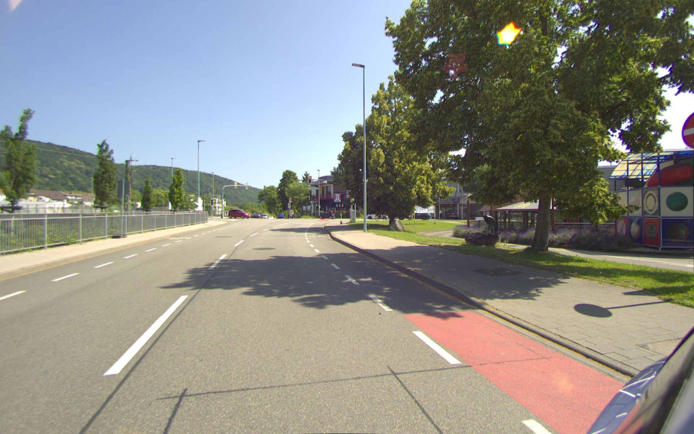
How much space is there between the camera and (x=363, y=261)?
10.6 metres

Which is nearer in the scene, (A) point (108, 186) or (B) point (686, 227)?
(B) point (686, 227)

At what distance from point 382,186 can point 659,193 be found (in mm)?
14908

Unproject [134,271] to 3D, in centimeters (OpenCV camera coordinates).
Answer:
(-516, 140, 891)

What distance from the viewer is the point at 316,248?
1413 cm

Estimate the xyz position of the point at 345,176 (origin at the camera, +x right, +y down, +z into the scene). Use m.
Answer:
(0.22, -2.66, 27.42)

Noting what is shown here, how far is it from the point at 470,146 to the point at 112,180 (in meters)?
20.2

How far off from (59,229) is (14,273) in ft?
21.8

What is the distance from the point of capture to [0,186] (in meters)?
13.7

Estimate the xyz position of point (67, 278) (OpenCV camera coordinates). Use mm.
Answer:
(-6231, 1429, 8129)

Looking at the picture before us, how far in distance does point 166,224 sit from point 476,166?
2495 centimetres

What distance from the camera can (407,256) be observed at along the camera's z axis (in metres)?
10.5

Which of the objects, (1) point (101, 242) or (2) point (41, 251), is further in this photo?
(1) point (101, 242)

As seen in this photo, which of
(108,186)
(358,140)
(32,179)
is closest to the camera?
(32,179)

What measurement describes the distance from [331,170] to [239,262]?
19759mm

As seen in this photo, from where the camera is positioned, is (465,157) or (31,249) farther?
(31,249)

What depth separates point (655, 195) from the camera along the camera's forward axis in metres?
15.0

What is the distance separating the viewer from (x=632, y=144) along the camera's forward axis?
10.3 m

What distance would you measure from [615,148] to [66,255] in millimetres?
14968

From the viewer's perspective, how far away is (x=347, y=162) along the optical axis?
90.9 ft

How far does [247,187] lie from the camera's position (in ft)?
209

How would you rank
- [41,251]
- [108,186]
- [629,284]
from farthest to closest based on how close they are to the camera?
[108,186] > [41,251] > [629,284]

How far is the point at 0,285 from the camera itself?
7574 millimetres
